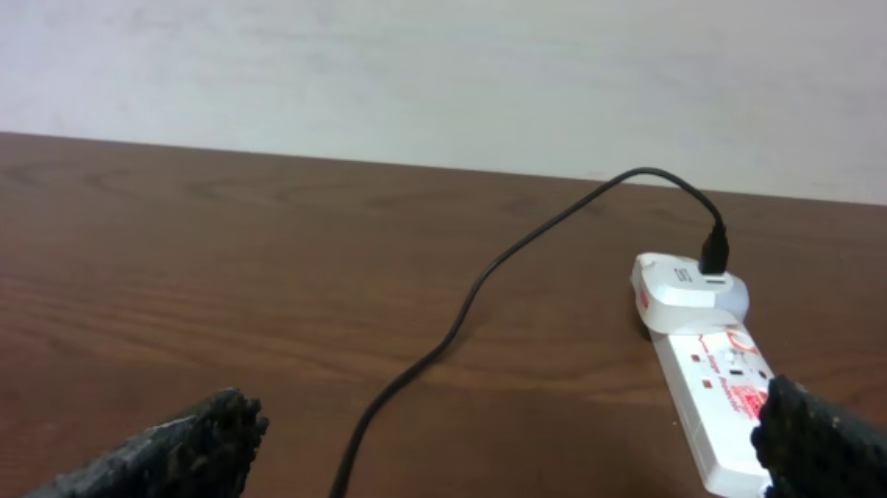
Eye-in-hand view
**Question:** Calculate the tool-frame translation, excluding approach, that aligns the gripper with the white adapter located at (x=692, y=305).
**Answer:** right: 0.127 m; down: 0.098 m

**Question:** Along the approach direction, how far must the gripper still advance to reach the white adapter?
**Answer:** 0.212 m

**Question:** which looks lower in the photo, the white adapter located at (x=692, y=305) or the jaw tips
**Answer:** the jaw tips

